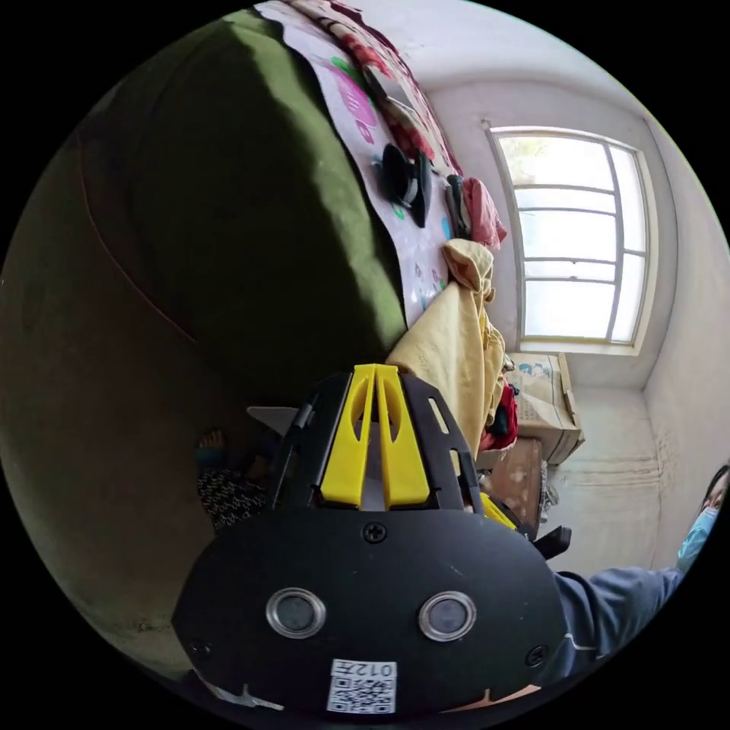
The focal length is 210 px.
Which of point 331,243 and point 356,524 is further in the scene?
point 331,243

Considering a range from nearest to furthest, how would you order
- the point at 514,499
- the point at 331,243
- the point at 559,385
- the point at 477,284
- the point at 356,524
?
the point at 356,524
the point at 331,243
the point at 477,284
the point at 514,499
the point at 559,385

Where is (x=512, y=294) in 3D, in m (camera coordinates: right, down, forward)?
(1.454, -0.764, 1.823)

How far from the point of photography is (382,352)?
0.696 feet

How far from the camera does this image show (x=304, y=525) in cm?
4.7

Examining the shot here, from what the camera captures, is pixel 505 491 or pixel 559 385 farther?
pixel 559 385

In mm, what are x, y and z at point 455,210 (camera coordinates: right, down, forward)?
(286, -533, 566)

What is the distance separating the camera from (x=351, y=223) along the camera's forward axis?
0.153 metres

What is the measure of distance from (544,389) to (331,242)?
7.350ft

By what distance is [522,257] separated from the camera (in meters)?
1.660

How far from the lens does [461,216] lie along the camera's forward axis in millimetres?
563

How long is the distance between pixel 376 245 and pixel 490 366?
33.29 inches

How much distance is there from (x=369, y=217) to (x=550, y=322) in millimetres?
2783

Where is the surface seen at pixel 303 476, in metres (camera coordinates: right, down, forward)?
(-0.022, 0.036, 0.065)

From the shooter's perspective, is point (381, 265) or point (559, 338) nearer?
point (381, 265)

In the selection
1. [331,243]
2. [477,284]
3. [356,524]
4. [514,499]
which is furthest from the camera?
[514,499]

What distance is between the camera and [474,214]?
53.5 centimetres

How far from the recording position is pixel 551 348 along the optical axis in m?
1.960

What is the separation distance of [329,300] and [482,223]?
0.682 m

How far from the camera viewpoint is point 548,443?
4.486 feet

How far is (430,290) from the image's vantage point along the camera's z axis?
13.08 inches

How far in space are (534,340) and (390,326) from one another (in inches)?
109.99

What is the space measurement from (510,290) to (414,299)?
2175 millimetres
